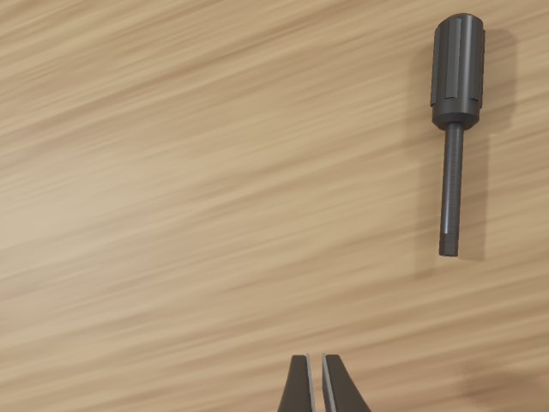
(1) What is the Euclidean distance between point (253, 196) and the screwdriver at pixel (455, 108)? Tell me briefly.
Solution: Roughly 0.109 m in a straight line.
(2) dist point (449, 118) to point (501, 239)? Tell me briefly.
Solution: About 0.063 m, straight-line.
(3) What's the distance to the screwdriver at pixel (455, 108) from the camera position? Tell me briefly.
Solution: Roughly 0.203 m from the viewpoint.
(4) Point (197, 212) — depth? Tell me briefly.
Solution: Somewhere near 0.247 m.
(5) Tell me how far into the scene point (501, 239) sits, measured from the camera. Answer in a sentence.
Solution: The depth is 0.209 m.
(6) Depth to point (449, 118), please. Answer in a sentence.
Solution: That's 0.205 m.
